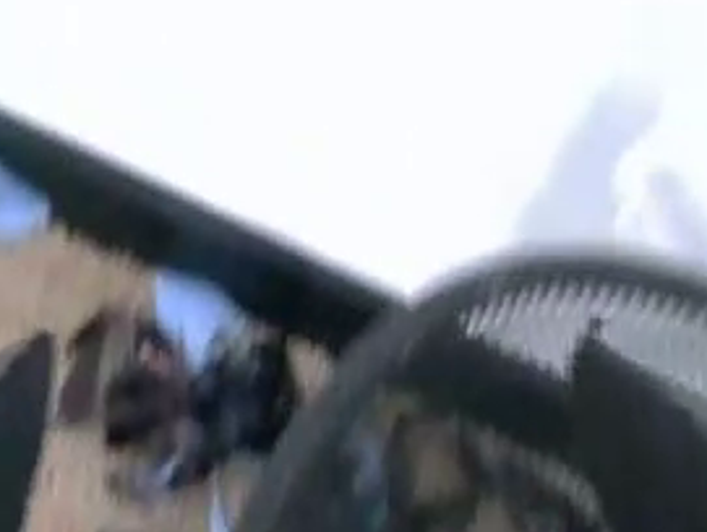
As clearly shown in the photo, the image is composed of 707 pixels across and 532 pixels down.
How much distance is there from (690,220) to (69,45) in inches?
10.98

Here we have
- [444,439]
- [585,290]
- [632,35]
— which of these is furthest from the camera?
[444,439]

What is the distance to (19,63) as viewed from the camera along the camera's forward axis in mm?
417

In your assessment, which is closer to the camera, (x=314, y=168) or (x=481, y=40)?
(x=481, y=40)

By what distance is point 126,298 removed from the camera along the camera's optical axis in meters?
0.46

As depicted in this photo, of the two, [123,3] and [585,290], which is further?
[123,3]

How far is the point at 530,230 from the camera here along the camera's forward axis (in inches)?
16.98

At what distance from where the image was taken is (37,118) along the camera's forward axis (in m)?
0.43

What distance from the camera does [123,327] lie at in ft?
1.49

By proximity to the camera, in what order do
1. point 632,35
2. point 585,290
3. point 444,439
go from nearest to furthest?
1. point 585,290
2. point 632,35
3. point 444,439

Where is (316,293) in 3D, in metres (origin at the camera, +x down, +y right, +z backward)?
(0.012, -0.021, -0.469)

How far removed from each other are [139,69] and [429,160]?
14.2cm

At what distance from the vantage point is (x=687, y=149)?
0.29 m

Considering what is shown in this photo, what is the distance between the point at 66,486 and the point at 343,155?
0.18 meters

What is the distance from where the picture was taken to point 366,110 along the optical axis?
1.329 ft

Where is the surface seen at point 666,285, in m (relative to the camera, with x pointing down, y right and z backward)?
(0.004, 0.070, -0.205)

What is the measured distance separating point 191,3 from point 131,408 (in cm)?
15.7

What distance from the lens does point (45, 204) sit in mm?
456

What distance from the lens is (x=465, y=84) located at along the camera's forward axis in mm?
389

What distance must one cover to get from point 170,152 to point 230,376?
0.10 metres

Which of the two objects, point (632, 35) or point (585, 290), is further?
point (632, 35)

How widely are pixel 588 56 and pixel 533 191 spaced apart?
0.06 metres

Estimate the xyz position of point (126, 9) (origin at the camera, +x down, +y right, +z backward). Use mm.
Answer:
(-88, -105, -390)
